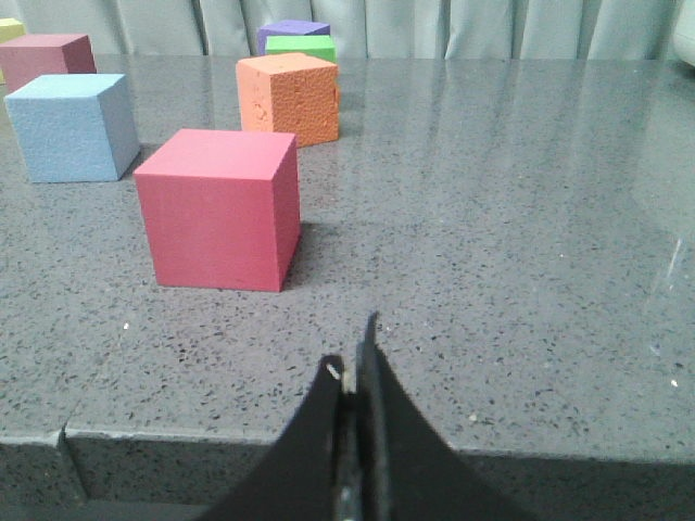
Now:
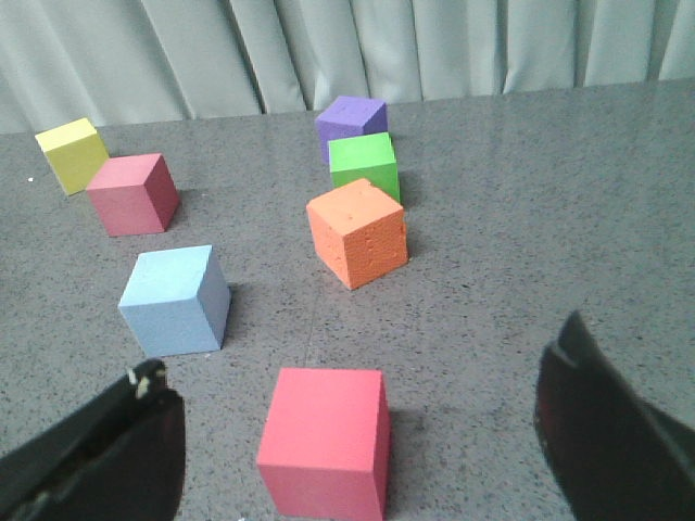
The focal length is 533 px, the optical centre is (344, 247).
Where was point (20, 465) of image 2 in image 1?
on the gripper
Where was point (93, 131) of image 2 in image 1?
[18, 23]
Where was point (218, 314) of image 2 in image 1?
[122, 147]
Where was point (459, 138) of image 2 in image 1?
[400, 78]
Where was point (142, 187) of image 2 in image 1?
[59, 50]
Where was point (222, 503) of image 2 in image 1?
[88, 277]
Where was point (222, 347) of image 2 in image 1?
[120, 179]
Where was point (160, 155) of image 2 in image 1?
[86, 34]
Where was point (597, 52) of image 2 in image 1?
[532, 26]
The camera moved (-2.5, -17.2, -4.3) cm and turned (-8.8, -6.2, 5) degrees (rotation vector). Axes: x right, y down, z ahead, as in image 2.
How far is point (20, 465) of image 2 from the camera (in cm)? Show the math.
Same point in image 1: it moves with the camera, so can't triangulate
Depth by eye ≈ 7.6 cm
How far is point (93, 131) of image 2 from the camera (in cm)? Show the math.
Same point in image 1: (18, 23)
Lens distortion: small
Without the rotation = (18, 23) rotated by (8.8, 6.2, -5) degrees = (51, -35)
Shift in y = -35 − 131 = -166 px
Pixels from centre = -35 − 247 = -282 px
Depth = (focal length × move down − pixels from centre × move ahead) ÷ shift = (533 × (-17.2) − (-282) × (-4.3)) ÷ (-166) = (-9167.6 − 1212.6) ÷ (-166) = -10380.2 ÷ (-166) = 62.5 cm
